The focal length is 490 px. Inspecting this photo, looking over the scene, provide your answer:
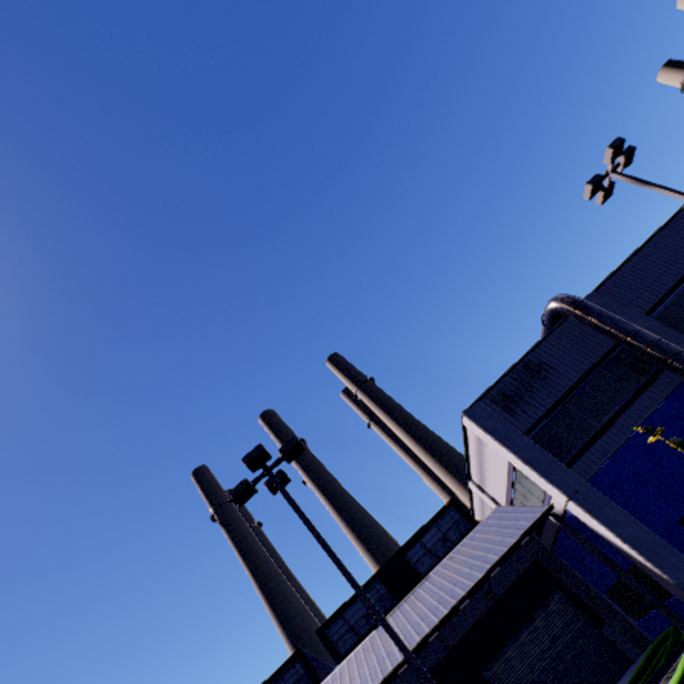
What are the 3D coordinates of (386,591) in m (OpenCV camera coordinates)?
(2.35, 13.90, 28.72)

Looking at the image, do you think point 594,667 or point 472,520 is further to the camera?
point 472,520

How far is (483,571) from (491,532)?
382 centimetres

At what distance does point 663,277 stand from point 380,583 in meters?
21.6

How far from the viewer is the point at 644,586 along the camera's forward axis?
20.4 metres

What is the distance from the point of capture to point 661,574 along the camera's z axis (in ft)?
58.1

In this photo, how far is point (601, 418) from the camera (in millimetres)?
21308

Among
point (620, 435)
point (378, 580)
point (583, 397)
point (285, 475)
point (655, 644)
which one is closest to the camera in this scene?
point (285, 475)

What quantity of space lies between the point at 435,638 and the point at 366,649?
3.42 meters

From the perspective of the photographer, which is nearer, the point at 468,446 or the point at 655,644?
the point at 655,644

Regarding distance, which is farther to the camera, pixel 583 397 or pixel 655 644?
pixel 583 397

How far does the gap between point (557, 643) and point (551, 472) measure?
9.15m

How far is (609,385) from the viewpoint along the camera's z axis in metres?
22.0

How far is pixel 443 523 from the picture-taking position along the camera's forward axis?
30233mm

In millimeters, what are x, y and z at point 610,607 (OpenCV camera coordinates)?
(11725, 11670, 23595)

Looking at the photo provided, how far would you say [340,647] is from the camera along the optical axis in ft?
90.8

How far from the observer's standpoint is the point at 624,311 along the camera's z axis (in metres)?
23.5

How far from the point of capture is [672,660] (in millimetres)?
17238

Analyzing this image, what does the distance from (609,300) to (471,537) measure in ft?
43.4

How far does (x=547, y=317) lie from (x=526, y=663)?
614 inches

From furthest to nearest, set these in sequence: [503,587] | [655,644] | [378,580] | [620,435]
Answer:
[378,580] > [503,587] > [620,435] > [655,644]

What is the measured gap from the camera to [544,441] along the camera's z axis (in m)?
21.2

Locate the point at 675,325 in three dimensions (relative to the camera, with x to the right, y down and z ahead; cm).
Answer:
(1443, -82, 2297)
